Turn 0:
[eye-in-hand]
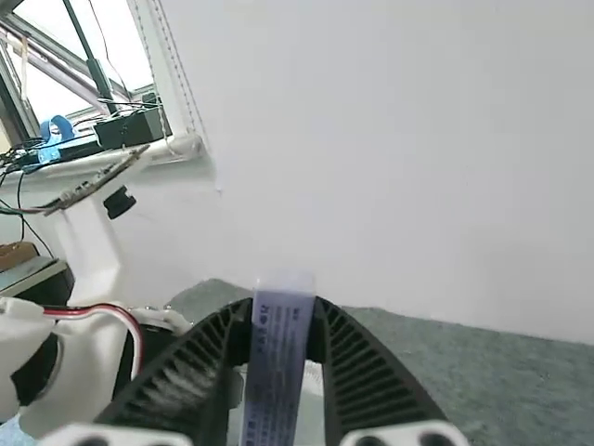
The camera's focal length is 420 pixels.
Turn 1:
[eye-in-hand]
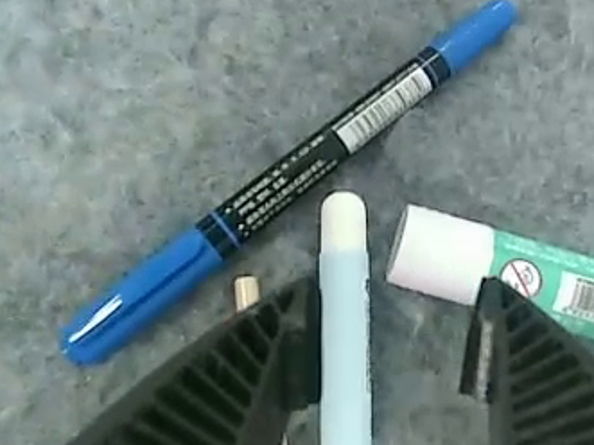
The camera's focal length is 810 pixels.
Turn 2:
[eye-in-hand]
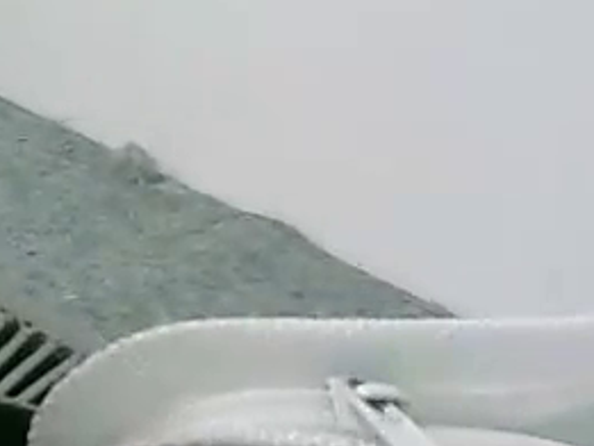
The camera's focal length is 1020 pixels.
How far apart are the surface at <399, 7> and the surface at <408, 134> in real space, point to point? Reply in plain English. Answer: Approximately 6.3 centimeters.
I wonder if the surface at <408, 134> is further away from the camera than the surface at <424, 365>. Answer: Yes
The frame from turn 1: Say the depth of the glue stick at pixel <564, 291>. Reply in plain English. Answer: 18.5 centimeters.
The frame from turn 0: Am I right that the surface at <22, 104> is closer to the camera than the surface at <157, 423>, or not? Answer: No
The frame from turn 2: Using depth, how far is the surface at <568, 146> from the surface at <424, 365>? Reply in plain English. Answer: Looks like 35.2 centimeters.
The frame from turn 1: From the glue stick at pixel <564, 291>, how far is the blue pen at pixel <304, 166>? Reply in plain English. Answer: Best guess: 6.9 centimeters.
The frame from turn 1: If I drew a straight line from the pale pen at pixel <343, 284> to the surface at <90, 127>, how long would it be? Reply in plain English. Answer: 7.5 centimeters or so.
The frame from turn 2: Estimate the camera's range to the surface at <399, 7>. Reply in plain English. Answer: Roughly 51.7 centimeters.
